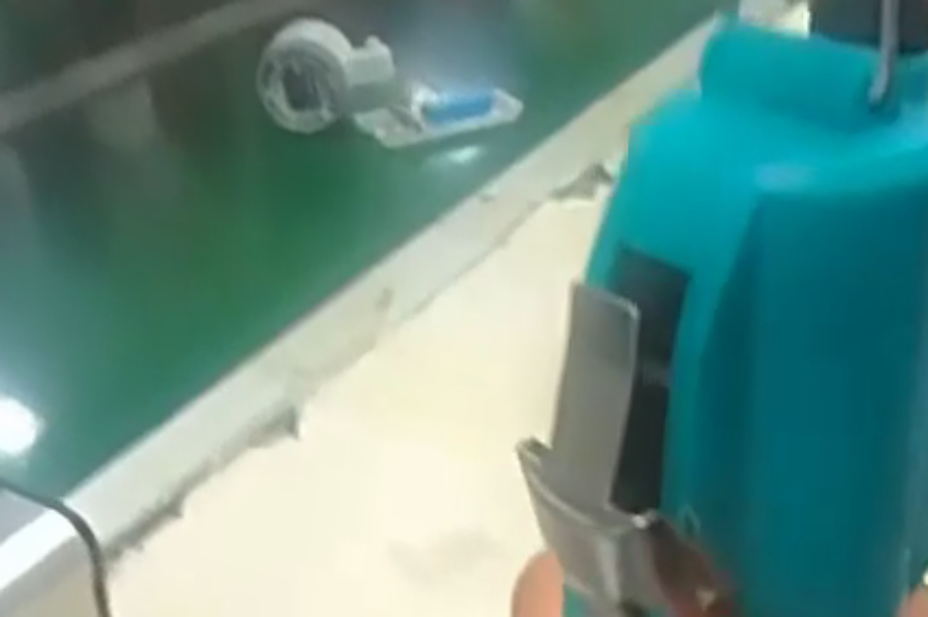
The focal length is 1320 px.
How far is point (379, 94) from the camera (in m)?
0.813
